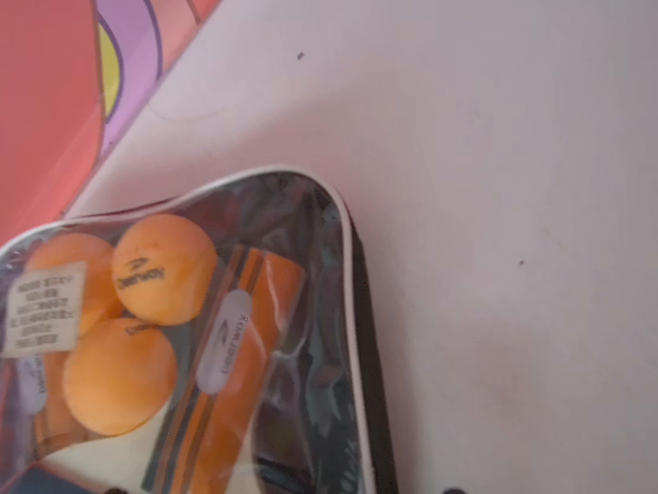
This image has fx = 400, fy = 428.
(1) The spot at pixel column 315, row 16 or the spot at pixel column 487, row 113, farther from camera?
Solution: spot at pixel column 315, row 16
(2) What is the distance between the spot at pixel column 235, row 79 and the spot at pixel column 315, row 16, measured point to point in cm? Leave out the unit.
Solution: 4.7
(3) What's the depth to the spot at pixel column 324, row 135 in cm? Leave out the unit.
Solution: 17.4
